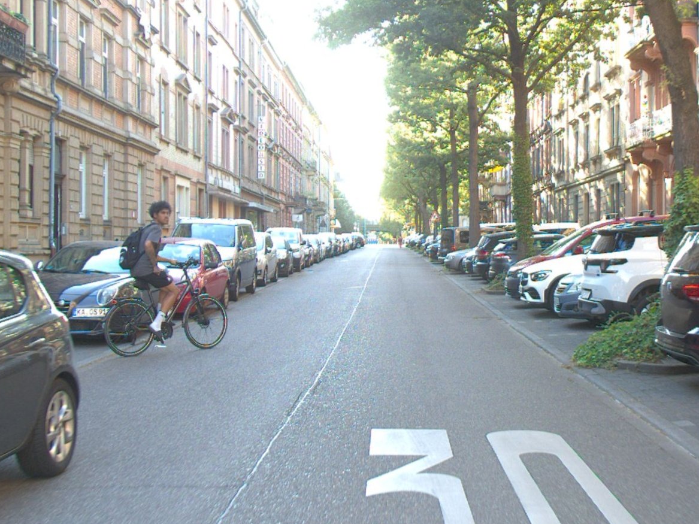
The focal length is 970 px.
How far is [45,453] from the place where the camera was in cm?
632

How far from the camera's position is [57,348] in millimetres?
6471

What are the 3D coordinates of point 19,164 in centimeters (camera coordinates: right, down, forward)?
(-811, -229, 2466)

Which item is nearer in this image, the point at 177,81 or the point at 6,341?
the point at 6,341

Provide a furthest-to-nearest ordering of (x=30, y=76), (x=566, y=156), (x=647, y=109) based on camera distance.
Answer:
1. (x=566, y=156)
2. (x=647, y=109)
3. (x=30, y=76)

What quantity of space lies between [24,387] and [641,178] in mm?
36620

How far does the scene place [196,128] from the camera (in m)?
47.5

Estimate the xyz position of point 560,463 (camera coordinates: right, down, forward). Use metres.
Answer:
(1.47, 1.33, 6.65)

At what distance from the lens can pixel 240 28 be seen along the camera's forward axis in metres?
60.3

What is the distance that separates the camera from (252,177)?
2621 inches

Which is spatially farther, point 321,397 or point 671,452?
point 321,397

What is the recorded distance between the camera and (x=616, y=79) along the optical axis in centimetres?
4365

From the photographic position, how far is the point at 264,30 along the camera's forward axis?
2912 inches

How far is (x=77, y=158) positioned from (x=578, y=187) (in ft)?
105

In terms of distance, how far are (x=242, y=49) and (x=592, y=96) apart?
23707 mm

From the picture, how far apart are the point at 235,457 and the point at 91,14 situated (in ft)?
86.5

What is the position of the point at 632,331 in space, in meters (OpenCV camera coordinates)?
(3.41, 0.80, 11.48)

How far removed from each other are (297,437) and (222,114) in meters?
47.2

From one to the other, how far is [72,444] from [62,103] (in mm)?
21576

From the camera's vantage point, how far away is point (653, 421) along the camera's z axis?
26.3 feet

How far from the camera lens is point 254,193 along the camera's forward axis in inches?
2573

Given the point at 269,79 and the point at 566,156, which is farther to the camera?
the point at 269,79

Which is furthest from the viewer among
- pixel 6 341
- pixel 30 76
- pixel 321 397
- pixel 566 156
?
pixel 566 156
